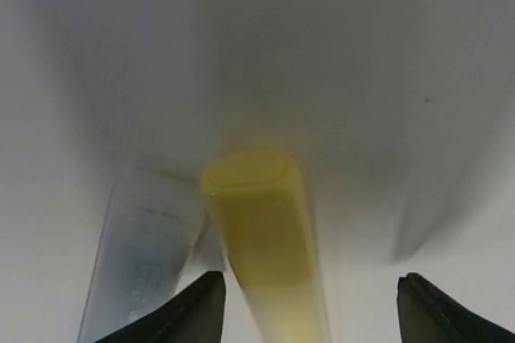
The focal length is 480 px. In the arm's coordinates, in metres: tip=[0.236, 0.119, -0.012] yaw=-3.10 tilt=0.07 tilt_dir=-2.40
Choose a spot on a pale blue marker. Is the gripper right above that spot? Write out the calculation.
Pale blue marker: pixel (144, 252)
Where the gripper would land: (309, 283)
Error right in the image ≈ -0.046 m
Error up in the image ≈ 0.016 m
Image right, in the arm's axes = (cos(yaw), sin(yaw)) = (cos(-3.10), sin(-3.10)) = (-0.999, -0.042)
Image up, in the arm's axes = (-sin(yaw), cos(yaw)) = (0.042, -0.999)
Move = error right × image right + error up × image up = -0.046 × (-0.999, -0.042) + 0.016 × (0.042, -0.999) = (0.047, -0.014) m
Goal = tip + move = (0.236, 0.119) + (0.047, -0.014) = (0.283, 0.105) m
Distance to move = √(0.047² + (-0.014)²) = 0.049 m
Lined up (within 0.02 m)? 0.049 ≥ 0.02, so no
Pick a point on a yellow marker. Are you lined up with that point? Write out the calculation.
Yellow marker: pixel (267, 252)
Where the gripper would land: (309, 283)
Error right in the image ≈ -0.011 m
Error up in the image ≈ 0.022 m
Image right, in the arm's axes = (cos(yaw), sin(yaw)) = (cos(-3.10), sin(-3.10)) = (-0.999, -0.042)
Image up, in the arm's axes = (-sin(yaw), cos(yaw)) = (0.042, -0.999)
Move = error right × image right + error up × image up = -0.011 × (-0.999, -0.042) + 0.022 × (0.042, -0.999) = (0.012, -0.022) m
Goal = tip + move = (0.236, 0.119) + (0.012, -0.022) = (0.248, 0.097) m
Distance to move = √(0.012² + (-0.022)²) = 0.025 m
Lined up (within 0.02 m)? 0.025 ≥ 0.02, so no
